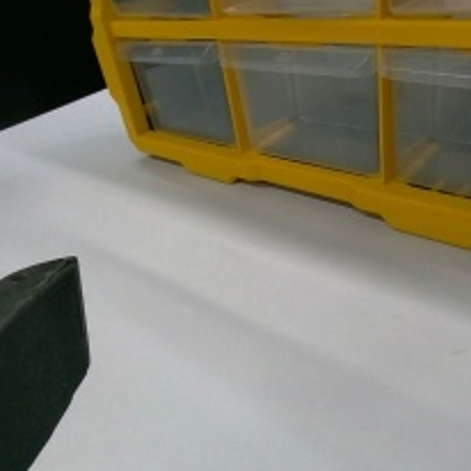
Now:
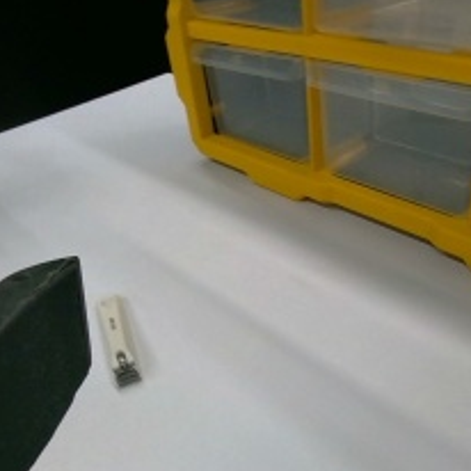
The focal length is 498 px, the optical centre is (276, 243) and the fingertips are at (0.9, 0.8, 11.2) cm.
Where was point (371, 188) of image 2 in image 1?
[294, 161]
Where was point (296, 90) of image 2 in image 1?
[215, 75]
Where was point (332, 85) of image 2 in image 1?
[243, 63]
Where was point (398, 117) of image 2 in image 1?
[324, 98]
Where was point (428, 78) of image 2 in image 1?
[325, 44]
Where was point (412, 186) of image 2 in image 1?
[330, 154]
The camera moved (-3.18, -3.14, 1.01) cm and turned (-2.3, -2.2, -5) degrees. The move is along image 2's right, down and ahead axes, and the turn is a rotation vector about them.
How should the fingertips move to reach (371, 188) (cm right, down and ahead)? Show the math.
Match in image 1: (294, 161)
Lens distortion: small
Corrected for the turn = (294, 161) rotated by (2.3, 2.2, 5) degrees = (321, 143)
Parallax in x = 321 - 371 = -50 px
Pixels from centre = 321 - 276 = 45 px
Depth = (focal length * move right - pixels from centre * move ahead) / parallax = (498 * (-3.18) - 45 * 1.01) / (-50) = (-1583.64 - 45.45) / (-50) = -1629.09 / (-50) = 32.6 cm
Right of the camera = (x - centre x) * depth / focal length = (371 - 276) * 32.6 / 498 = 6.2 cm
Down from the camera = (y - centre y) * depth / focal length = (188 - 243) * 32.6 / 498 = -3.6 cm
From the fingertips = (right, down, depth) - fingertips = (6.2, -3.6, 32.6) - (0.9, 0.8, 11.2) = (5.3, -4.4, 21.4) cm
If I closed now, would that point be between the fingertips? no
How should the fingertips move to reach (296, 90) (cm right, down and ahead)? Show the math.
Match in image 1: (215, 75)
Lens distortion: small
Corrected for the turn = (215, 75) rotated by (2.3, 2.2, 5) degrees = (249, 49)
Parallax in x = 249 - 296 = -47 px
Pixels from centre = 249 - 276 = -27 px
Depth = (focal length * move right - pixels from centre * move ahead) / parallax = (498 * (-3.18) - (-27) * 1.01) / (-47) = (-1583.64 - (-27.27)) / (-47) = -1556.37 / (-47) = 33.1 cm
Right of the camera = (x - centre x) * depth / focal length = (296 - 276) * 33.1 / 498 = 1.3 cm
Down from the camera = (y - centre y) * depth / focal length = (90 - 243) * 33.1 / 498 = -10.2 cm
From the fingertips = (right, down, depth) - fingertips = (1.3, -10.2, 33.1) - (0.9, 0.8, 11.2) = (0.4, -11.0, 21.9) cm
If I closed now, would that point be between the fingertips? no
